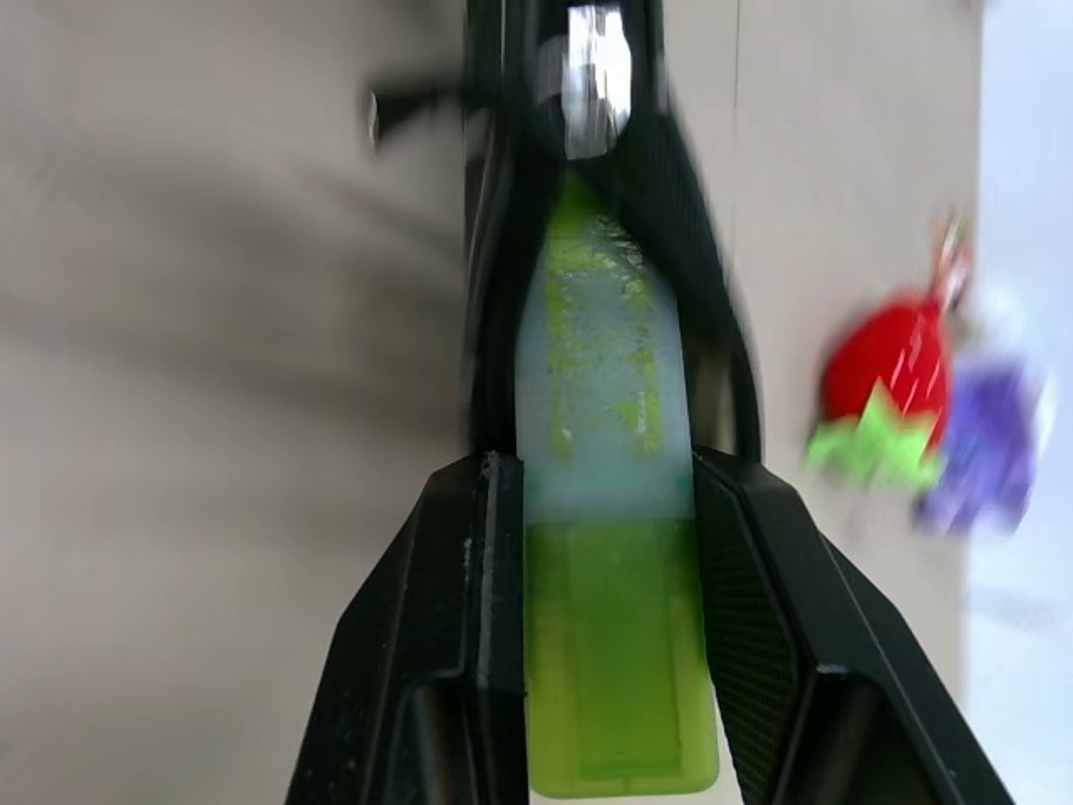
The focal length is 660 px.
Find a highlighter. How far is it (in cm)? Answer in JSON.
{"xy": [609, 554], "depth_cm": 8.6}
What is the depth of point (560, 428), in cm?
8.9
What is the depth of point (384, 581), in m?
0.069
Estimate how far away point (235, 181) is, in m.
0.157
